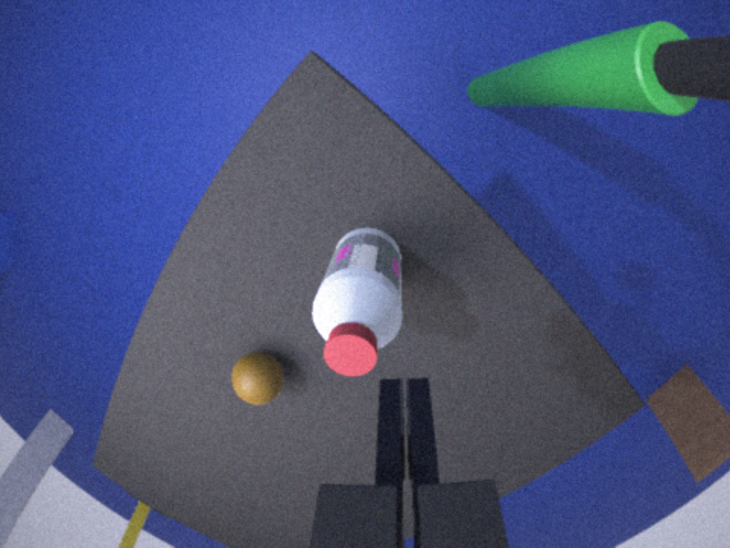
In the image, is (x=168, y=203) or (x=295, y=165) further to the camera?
(x=168, y=203)

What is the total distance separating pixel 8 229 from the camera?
1.179 meters

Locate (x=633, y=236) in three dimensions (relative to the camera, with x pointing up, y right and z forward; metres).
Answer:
(0.138, 0.971, 1.036)

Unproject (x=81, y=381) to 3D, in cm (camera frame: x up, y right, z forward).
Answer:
(-65.2, -178.4, 167.5)

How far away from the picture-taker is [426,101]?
0.935m

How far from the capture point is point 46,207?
1185 millimetres

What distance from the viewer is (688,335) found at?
1.199 meters

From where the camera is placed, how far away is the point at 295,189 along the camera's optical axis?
0.977 ft

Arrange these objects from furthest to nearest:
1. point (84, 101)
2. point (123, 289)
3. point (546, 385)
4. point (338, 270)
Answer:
point (123, 289) → point (84, 101) → point (546, 385) → point (338, 270)

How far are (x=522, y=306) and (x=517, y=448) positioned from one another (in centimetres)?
24.2

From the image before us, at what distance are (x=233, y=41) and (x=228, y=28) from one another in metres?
0.052

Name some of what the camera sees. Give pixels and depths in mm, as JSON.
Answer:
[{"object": "bottle", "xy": [359, 300], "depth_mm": 214}, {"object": "ball", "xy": [257, 378], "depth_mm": 334}]

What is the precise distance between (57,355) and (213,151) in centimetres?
177.6

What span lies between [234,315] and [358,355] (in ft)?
0.694

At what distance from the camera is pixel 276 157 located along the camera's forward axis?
287mm

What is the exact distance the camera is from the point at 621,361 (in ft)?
4.210

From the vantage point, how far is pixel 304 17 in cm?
84.9

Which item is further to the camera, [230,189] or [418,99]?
[418,99]
